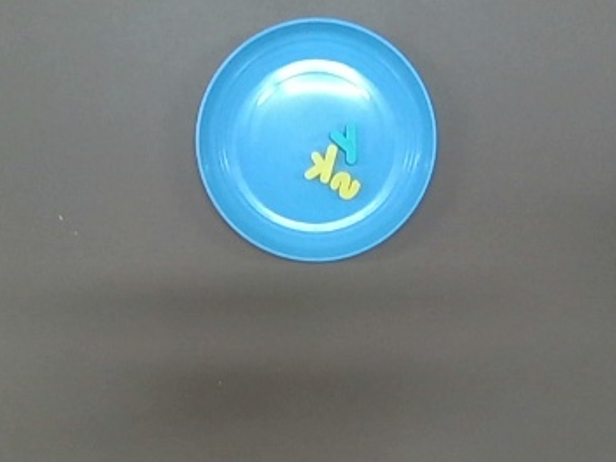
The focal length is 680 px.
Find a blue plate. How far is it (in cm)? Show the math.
Location: (315, 125)
Opposite edges: (315, 20), (315, 259)
Size in the image = 259 - 20 = 239 px
Real size ≈ 19.7 cm
Distance = focal length · real size / size in the image = 680 · 19.7 / 239 = 56.1 cm
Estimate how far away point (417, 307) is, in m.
0.612
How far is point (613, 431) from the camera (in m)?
0.639
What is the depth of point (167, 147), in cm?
58.0
